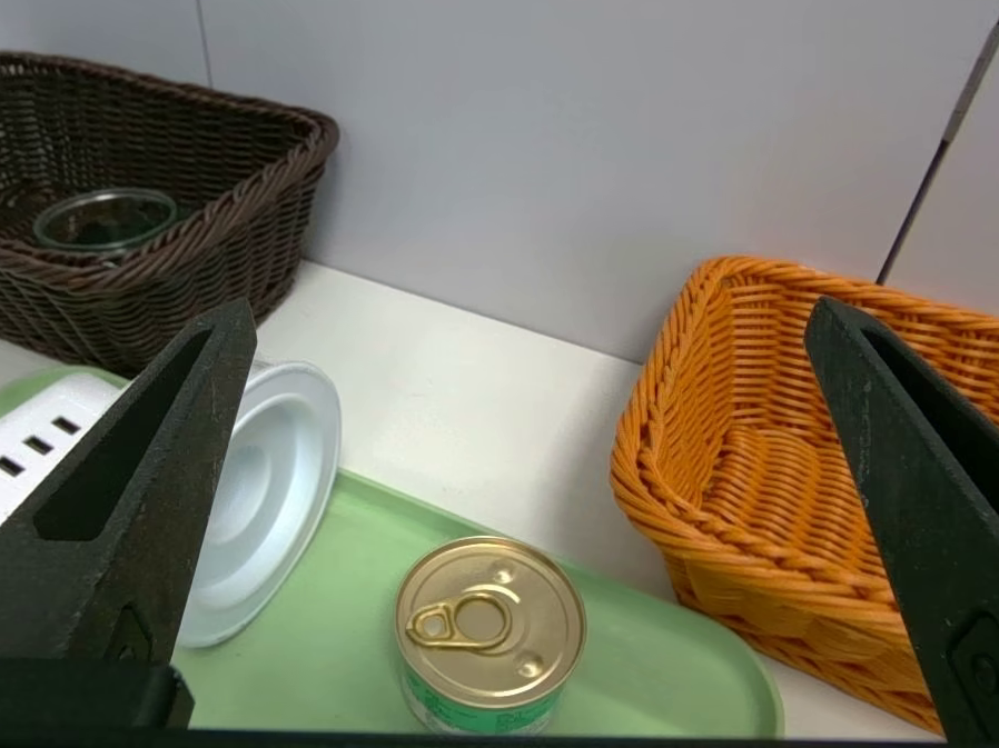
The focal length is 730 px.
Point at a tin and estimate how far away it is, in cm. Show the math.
Pixel: (490, 627)
Edge pixels: (394, 627), (584, 641)
Size in pixels = sqrt((584 - 394)^2 + (641 - 627)^2) = 191 px
Physical size: about 6.4 cm
Depth = focal length * physical size / size in pixels = 730 * 6.4 / 191 = 24.5 cm
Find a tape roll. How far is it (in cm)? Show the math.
Pixel: (271, 492)
Edge pixels: (237, 633), (307, 365)
Size in pixels = sqrt((307 - 237)^2 + (633 - 365)^2) = 277 px
Physical size: about 10.9 cm
Depth = focal length * physical size / size in pixels = 730 * 10.9 / 277 = 28.7 cm
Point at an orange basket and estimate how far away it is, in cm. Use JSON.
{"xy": [787, 467], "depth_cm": 35.9}
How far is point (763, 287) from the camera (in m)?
0.36
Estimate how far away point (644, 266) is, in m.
0.40
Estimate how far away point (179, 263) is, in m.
0.33
